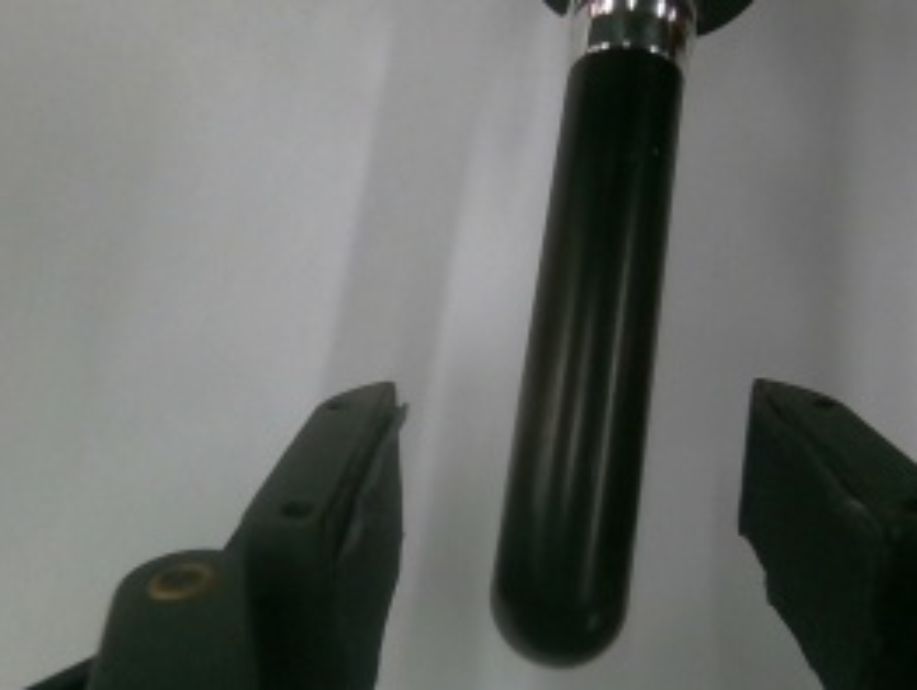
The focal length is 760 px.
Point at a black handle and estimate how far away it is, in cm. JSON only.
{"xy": [558, 593], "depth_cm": 8.6}
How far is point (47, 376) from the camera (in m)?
0.143
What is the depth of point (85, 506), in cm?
13.9
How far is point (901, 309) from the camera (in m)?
0.162
